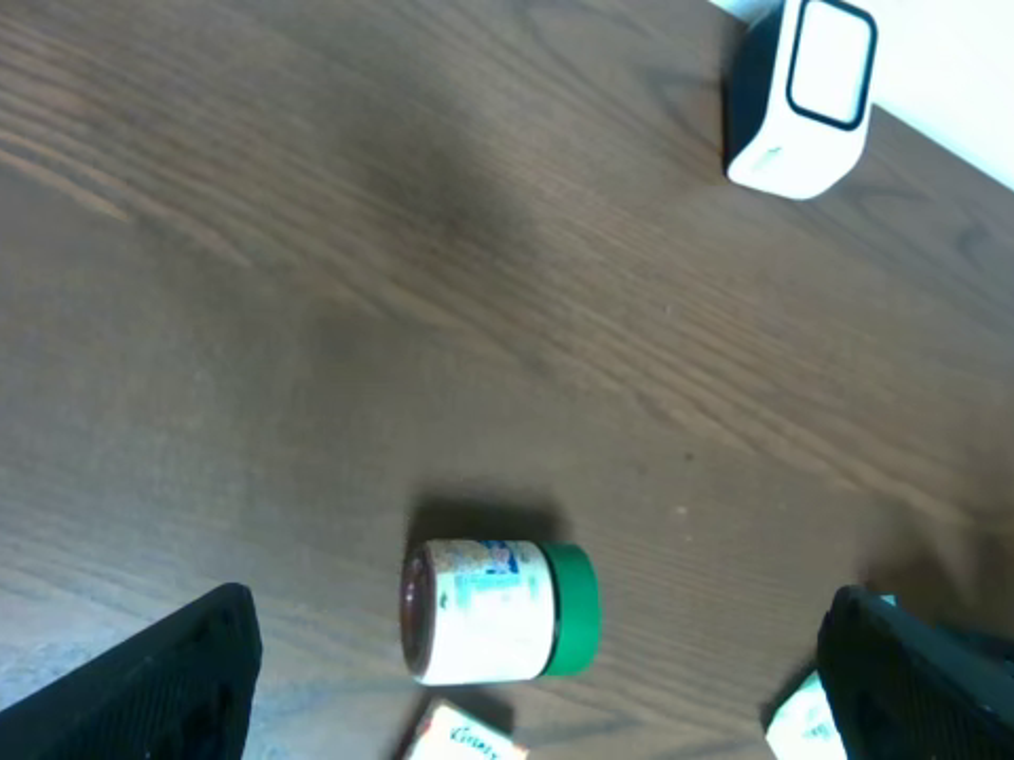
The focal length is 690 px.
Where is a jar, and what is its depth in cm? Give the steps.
Location: (497, 613)
Edges: (501, 541), (501, 682)
Span in pixels = 682 − 541 = 141 px
True span ≈ 6.5 cm
Depth = focal length × true span / span in pixels = 690 × 6.5 / 141 = 31.8 cm
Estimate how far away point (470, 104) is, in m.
0.435
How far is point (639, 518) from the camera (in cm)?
42.7
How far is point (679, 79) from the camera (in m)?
0.513
